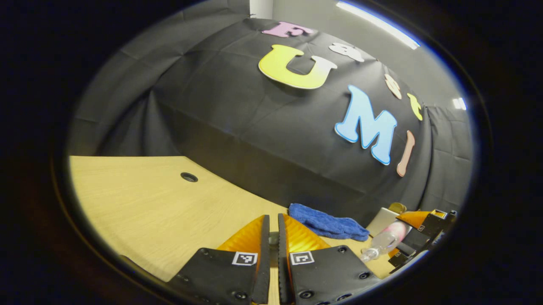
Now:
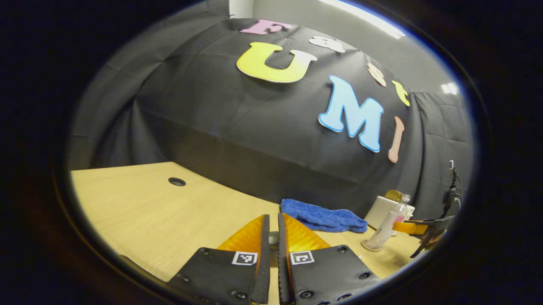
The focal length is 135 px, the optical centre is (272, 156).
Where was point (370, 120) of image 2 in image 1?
[383, 133]
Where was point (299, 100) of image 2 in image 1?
[317, 107]
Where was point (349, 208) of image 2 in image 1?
[353, 217]
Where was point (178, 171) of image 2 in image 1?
[191, 166]
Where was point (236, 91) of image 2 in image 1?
[256, 93]
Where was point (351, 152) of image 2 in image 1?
[362, 163]
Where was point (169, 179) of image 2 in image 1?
[182, 174]
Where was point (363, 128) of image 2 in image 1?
[376, 140]
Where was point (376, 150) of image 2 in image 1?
[386, 162]
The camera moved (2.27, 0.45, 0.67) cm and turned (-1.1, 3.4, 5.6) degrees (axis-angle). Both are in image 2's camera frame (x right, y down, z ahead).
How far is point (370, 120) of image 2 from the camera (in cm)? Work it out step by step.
Match in image 1: (383, 133)
Lens distortion: too large to triangulate
Estimated depth ≈ 50.8 cm
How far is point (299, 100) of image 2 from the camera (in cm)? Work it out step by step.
Match in image 1: (317, 107)
Lens distortion: too large to triangulate
Estimated depth ≈ 48.1 cm
